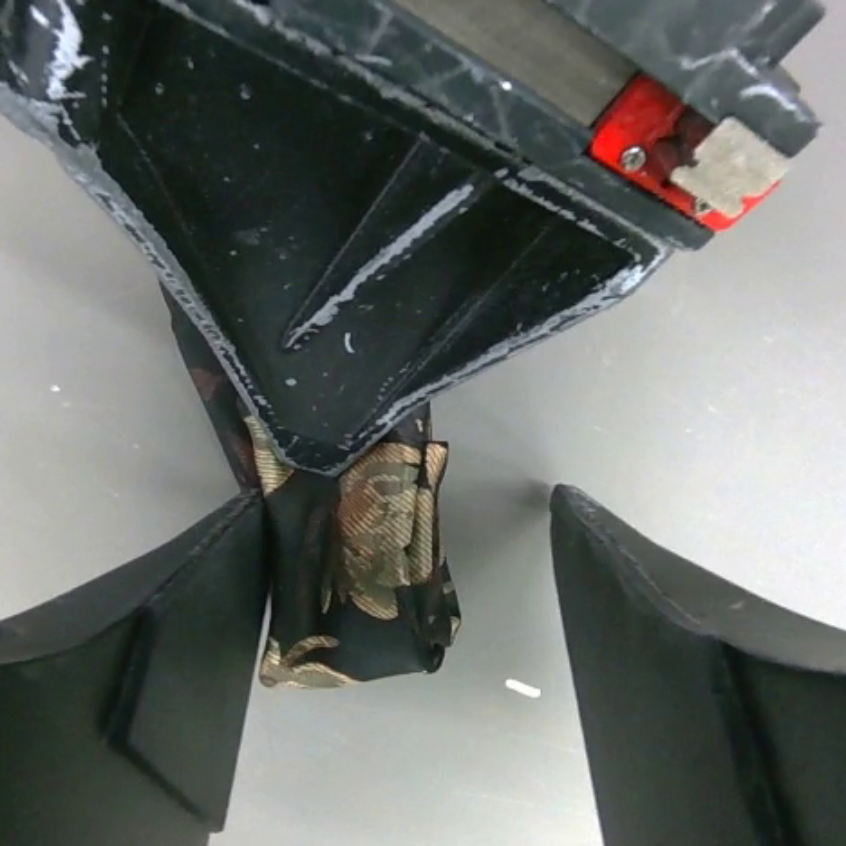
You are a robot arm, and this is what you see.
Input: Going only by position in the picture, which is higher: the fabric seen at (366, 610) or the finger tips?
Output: The finger tips.
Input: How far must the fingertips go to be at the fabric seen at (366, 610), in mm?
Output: 28 millimetres.
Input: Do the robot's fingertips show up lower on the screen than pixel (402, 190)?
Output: Yes.
